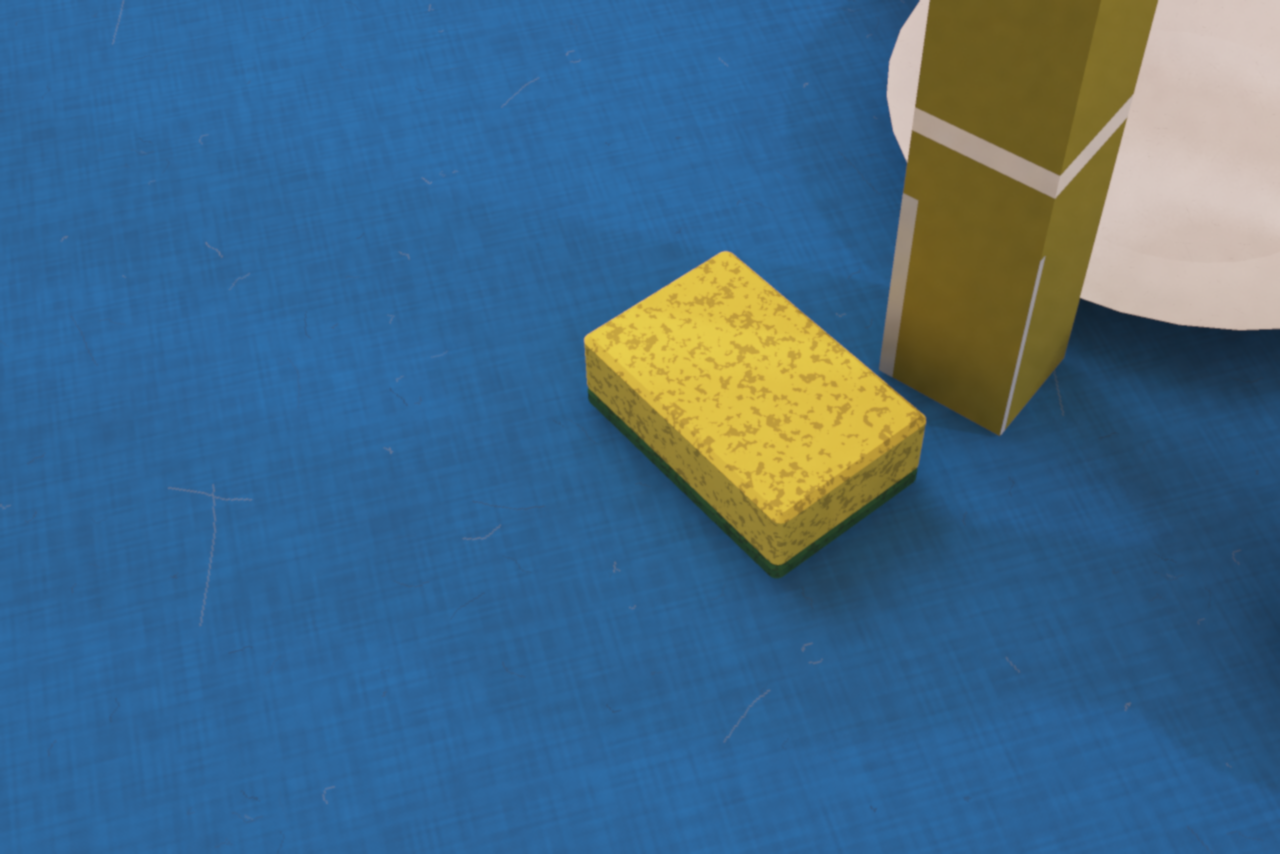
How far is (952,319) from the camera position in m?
0.508

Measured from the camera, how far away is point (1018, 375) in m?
0.511

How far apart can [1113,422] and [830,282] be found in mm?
101

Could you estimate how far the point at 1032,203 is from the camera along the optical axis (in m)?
0.457

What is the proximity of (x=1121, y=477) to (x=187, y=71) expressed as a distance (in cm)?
36.1

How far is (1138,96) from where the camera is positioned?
61.7cm

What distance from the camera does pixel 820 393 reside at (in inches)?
19.79

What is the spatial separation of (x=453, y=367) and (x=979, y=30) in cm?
20.2

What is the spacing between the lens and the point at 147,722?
475 mm

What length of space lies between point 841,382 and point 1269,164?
0.195 m

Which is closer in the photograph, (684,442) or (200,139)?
(684,442)

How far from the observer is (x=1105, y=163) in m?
0.474

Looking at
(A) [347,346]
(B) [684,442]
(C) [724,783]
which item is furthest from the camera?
(A) [347,346]

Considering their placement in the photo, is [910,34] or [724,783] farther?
[910,34]

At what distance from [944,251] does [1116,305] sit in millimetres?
74

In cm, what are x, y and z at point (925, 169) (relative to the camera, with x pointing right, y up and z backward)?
(7.7, 7.0, -47.4)

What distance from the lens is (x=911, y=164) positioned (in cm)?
47.7

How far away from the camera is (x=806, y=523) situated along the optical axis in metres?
0.487

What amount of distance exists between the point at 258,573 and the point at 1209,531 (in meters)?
0.274

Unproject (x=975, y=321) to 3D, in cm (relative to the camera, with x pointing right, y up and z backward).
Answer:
(9.6, 3.0, -50.2)

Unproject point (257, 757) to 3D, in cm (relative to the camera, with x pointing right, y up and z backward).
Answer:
(-10.2, -8.8, -46.8)

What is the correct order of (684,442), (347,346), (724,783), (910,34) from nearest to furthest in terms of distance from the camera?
(724,783), (684,442), (347,346), (910,34)

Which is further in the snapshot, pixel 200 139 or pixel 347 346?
pixel 200 139
